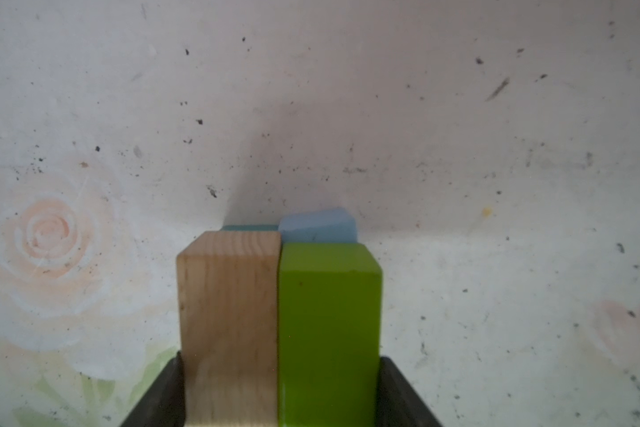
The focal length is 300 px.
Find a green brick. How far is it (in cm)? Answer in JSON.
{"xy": [329, 276], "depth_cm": 8.4}
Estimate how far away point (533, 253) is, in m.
0.137
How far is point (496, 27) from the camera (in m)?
0.125
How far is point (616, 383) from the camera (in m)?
0.144
